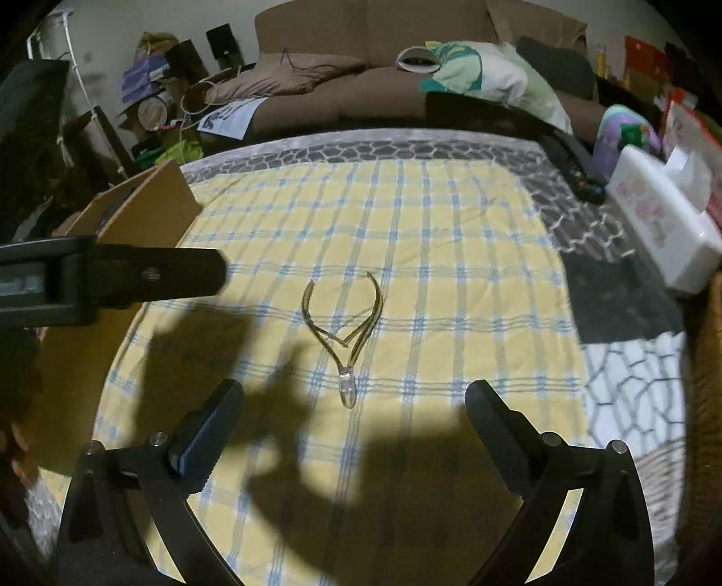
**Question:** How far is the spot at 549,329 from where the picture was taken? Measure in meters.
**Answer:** ~0.160 meters

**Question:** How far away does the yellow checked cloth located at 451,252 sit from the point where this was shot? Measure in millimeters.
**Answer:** ~214 millimeters

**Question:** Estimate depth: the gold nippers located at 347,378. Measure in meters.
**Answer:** ~0.166 meters

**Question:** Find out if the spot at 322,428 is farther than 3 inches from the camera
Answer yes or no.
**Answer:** Yes

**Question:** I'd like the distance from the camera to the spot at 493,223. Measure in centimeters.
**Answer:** ~22.7 centimeters

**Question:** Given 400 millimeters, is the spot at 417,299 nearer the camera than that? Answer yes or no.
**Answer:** Yes

